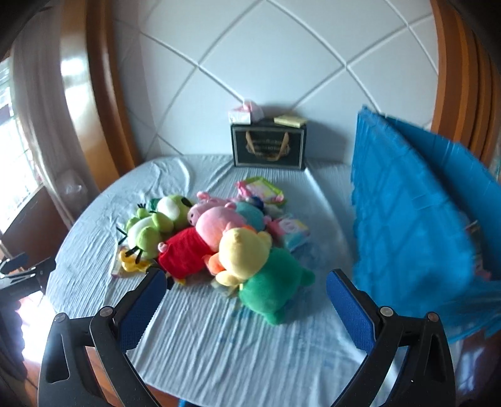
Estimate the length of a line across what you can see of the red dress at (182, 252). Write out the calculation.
Physical size ≈ 8.8 cm
Opposite edges: (170, 237), (198, 271)
Apparent size = √((198 − 170)² + (271 − 237)²) = 44 px
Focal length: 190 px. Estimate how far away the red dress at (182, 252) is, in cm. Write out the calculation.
Distance = focal length × physical size ÷ apparent size = 190 × 8.8 ÷ 44 = 38.0 cm
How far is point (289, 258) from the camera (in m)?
0.313
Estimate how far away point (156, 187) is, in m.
0.716
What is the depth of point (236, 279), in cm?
30.5
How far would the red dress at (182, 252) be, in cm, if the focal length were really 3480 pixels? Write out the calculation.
Distance = focal length × physical size ÷ apparent size = 3480 × 8.8 ÷ 44 = 696.0 cm
